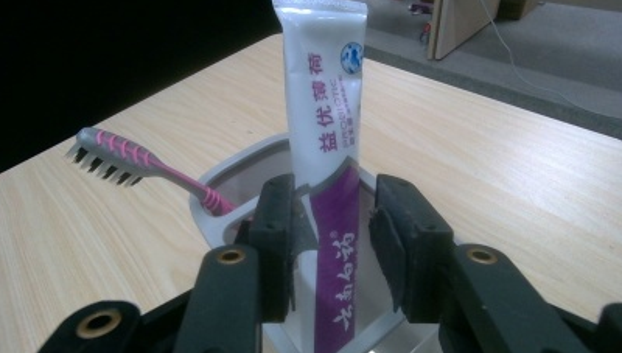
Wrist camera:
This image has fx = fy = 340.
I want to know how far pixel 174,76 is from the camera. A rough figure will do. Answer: About 55 centimeters.
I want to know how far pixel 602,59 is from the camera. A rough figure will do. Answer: About 156 centimeters.
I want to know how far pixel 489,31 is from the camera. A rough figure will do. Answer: About 186 centimeters.
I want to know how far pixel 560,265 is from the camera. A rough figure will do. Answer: About 24 centimeters.
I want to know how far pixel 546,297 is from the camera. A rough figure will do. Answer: About 23 centimeters.
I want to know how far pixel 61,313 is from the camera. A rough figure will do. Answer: About 26 centimeters.
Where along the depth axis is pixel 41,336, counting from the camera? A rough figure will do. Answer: I'd estimate 24 centimeters.
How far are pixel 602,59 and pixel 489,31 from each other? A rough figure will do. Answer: Around 53 centimeters.
